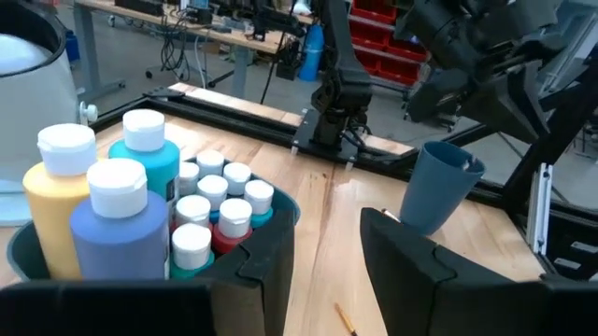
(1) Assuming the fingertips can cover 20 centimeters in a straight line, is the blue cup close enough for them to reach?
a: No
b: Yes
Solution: a: No
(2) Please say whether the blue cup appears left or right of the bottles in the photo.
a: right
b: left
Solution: a: right
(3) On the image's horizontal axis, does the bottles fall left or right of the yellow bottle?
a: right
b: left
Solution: a: right
